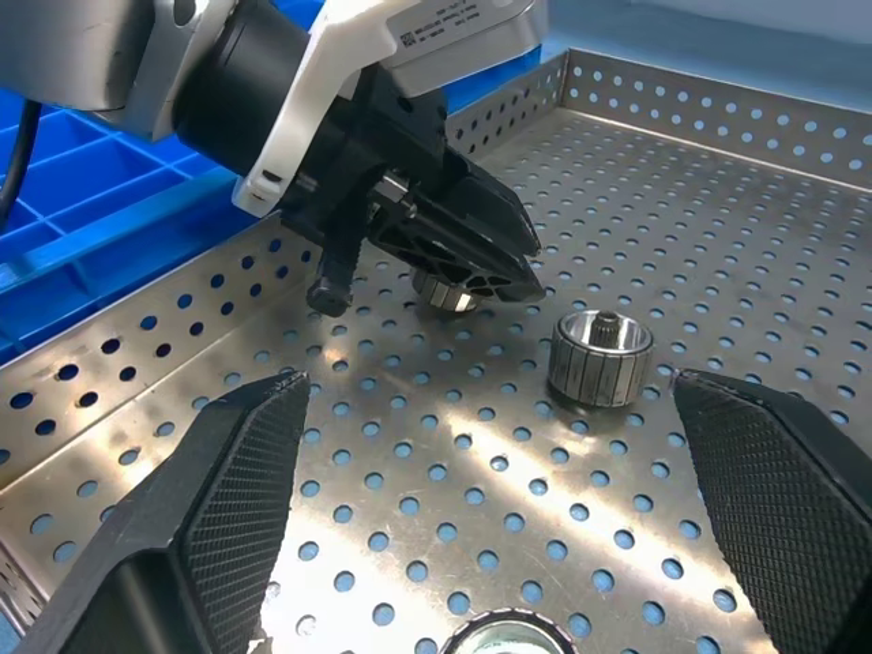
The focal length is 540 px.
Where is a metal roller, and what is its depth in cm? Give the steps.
Location: (601, 348)
Edges: (553, 350), (648, 366)
Size in the image = √((648 − 553)² + (366 − 350)²) = 96 px
Physical size ≈ 3.5 cm
Distance = focal length × physical size ÷ size in the image = 540 × 3.5 ÷ 96 = 19.7 cm
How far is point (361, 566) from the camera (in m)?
0.17
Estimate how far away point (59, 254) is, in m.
0.19
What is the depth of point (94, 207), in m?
0.25
